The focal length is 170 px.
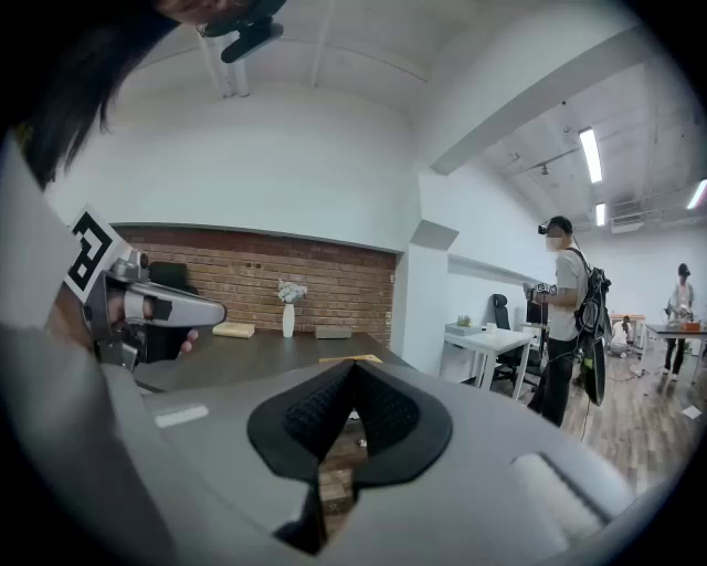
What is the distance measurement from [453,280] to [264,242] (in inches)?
69.84

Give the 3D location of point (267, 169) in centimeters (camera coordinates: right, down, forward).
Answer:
(-63.3, -78.6, 98.6)

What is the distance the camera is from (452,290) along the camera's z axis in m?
1.604

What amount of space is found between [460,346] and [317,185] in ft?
6.046

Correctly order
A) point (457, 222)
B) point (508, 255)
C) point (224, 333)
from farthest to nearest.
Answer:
point (508, 255) → point (457, 222) → point (224, 333)

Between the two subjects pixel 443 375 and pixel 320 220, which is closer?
pixel 320 220

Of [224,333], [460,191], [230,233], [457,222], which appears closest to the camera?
[224,333]

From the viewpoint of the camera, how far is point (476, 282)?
1.727 m

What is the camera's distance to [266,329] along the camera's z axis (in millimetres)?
1086

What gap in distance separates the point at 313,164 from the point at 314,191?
242mm

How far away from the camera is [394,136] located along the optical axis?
130.3cm

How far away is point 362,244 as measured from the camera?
1189 mm

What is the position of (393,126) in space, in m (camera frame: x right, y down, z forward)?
(0.372, -1.535, 1.309)

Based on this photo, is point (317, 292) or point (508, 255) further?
point (508, 255)

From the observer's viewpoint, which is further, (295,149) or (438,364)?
(438,364)

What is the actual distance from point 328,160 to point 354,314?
120.8cm

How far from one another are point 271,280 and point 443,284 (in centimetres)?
134.7

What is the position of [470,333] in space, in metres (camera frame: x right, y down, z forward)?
(0.984, 0.465, 1.255)

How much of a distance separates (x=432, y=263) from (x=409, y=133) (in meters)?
1.388

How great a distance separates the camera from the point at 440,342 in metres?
1.285

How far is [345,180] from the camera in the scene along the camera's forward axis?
114.7 cm

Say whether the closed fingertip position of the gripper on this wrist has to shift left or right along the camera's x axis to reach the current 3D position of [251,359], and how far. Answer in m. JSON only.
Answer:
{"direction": "left", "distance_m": 0.460}

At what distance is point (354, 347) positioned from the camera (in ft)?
3.118

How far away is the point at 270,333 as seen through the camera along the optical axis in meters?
1.027

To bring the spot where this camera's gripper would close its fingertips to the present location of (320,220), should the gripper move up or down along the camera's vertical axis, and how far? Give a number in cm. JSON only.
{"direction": "up", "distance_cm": 45.6}

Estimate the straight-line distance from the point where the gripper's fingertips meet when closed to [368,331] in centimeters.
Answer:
126.1

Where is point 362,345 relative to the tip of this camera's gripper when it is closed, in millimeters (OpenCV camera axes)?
(46, 355, 889)
